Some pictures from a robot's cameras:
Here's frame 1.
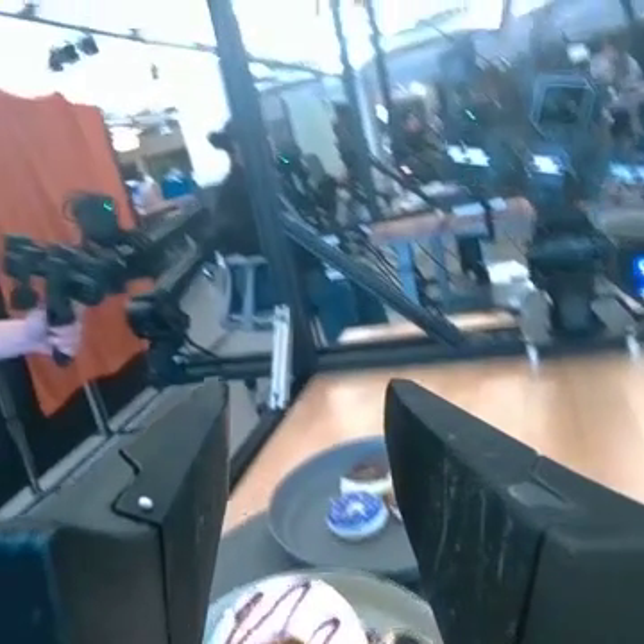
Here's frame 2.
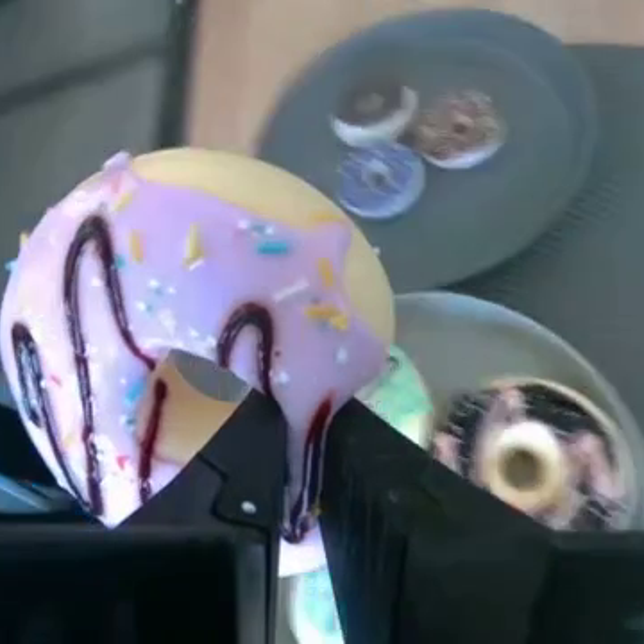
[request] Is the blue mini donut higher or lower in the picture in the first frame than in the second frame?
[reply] Lower
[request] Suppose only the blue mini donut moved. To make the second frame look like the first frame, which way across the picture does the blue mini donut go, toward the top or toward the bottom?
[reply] Toward the bottom
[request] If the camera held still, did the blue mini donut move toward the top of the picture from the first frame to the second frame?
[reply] Yes
